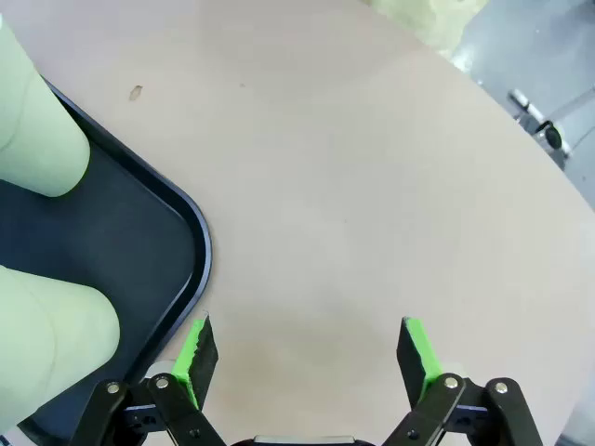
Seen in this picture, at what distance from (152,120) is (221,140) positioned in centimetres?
6.5

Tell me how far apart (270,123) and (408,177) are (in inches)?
4.90

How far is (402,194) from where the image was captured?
27.1 cm

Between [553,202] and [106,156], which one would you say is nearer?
[106,156]

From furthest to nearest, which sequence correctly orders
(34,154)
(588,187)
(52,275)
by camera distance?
(588,187) → (52,275) → (34,154)

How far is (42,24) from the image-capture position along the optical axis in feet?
0.845

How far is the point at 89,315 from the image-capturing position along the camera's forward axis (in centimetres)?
18.1

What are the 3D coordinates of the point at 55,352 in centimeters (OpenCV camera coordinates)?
(-11.7, 5.8, 12.4)

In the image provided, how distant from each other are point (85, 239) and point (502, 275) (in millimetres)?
363

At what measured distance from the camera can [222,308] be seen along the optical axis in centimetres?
23.9

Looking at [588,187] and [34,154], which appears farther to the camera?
[588,187]

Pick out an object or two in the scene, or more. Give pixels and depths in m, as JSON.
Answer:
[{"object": "small dark fleck", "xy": [137, 90], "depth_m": 0.258}, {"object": "tray", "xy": [191, 242], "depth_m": 0.241}]

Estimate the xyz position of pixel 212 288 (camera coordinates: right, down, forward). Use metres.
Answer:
(-0.064, 0.042, 0.241)

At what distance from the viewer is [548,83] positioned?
4.269ft

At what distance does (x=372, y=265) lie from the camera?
0.847 feet

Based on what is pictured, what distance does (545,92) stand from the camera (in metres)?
1.283

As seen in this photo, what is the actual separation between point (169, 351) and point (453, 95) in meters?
0.346

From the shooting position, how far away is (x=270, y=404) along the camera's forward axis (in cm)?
23.1
